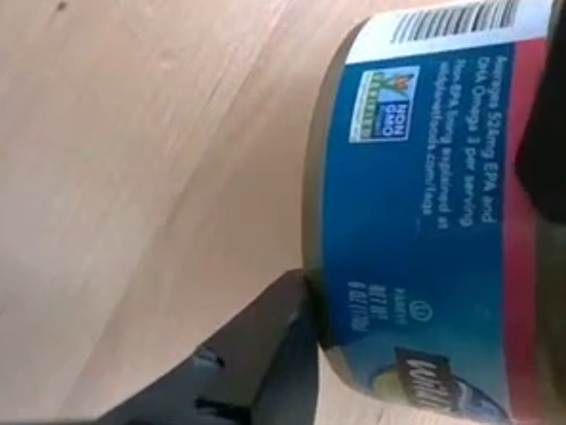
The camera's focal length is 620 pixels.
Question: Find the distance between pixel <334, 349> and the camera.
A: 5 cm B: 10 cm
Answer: B

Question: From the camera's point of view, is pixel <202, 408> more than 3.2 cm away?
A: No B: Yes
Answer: B

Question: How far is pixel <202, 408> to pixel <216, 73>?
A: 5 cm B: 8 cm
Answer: B

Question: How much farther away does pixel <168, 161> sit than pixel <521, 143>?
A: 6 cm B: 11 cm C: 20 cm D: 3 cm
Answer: A

